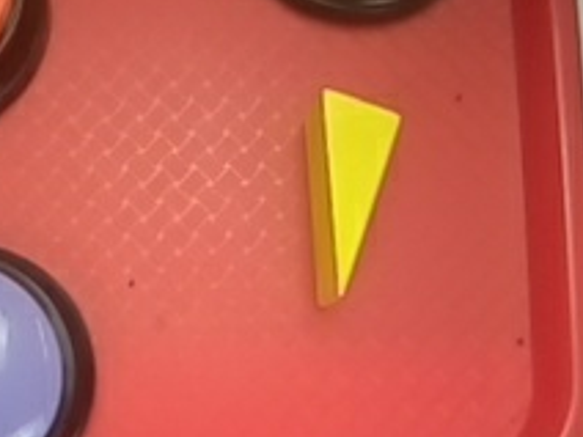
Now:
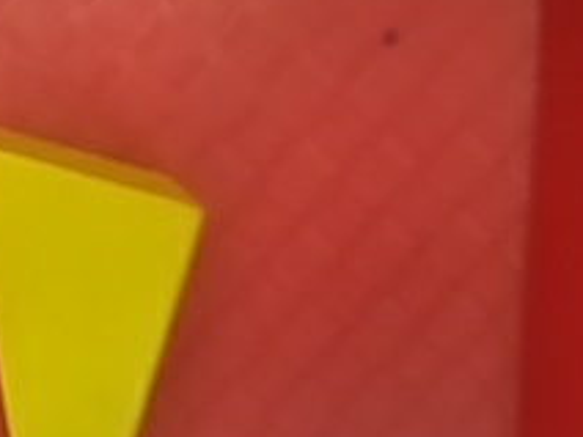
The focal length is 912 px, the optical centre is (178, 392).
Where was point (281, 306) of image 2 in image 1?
[420, 201]
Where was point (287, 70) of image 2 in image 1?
[421, 109]
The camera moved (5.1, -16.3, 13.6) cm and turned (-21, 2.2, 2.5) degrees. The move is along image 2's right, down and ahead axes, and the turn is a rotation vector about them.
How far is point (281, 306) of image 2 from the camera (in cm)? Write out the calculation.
In image 1: (420, 201)
Lens distortion: small
With the camera's turn undone = (420, 201) rotated by (21, -2.2, -2.5) degrees = (401, -204)
Disparity in y = -204 - 306 = -510 px
Pixels from centre = -204 - 392 = -596 px
Depth = (focal length · move down - pixels from centre · move ahead) / disparity = (912 · (-16.3) - (-596) · 13.6) / (-510) = (-14865.6 - (-8105.6)) / (-510) = -6760 / (-510) = 13.3 cm
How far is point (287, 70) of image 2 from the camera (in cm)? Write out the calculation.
In image 1: (421, 109)
Lens distortion: small
With the camera's turn undone = (421, 109) rotated by (21, -2.2, -2.5) degrees = (408, -334)
Disparity in y = -334 - 70 = -404 px
Pixels from centre = -334 - 392 = -726 px
Depth = (focal length · move down - pixels from centre · move ahead) / disparity = (912 · (-16.3) - (-726) · 13.6) / (-404) = (-14865.6 - (-9873.6)) / (-404) = -4992 / (-404) = 12.4 cm
